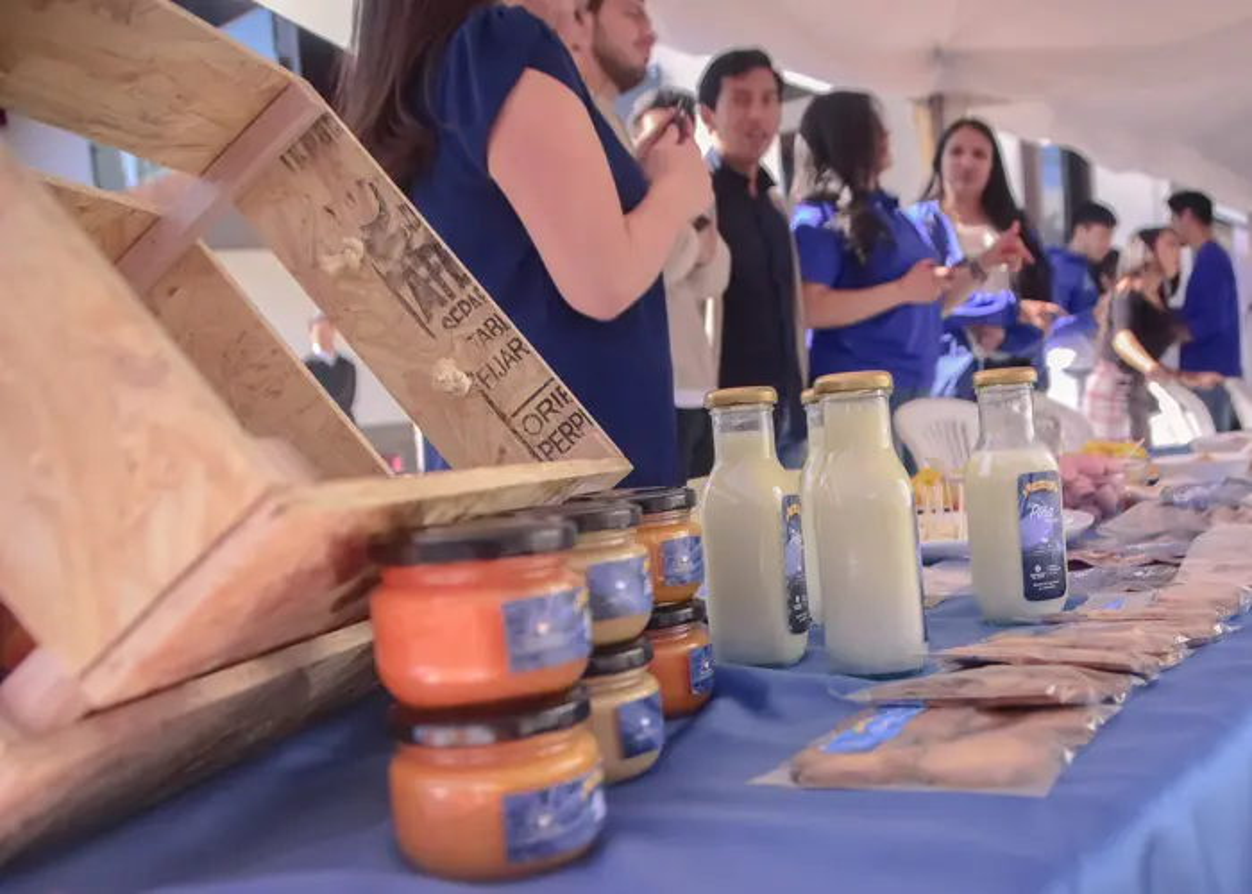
(1) open gripper how much for the glass jar @ <868, 533>? Answer in a sentence.
Solution: I'd estimate 4.9 centimeters.
(2) What length does the glass jar @ <868, 533> have? Tell me briefly.
Solution: Best guess, 16.0 centimeters.
(3) Ignoring perspective, which is bigger, the gold bottle cap @ <854, 383> or the dark jar lid @ <476, 542>? Answer in a sentence.
Solution: That would be the dark jar lid.
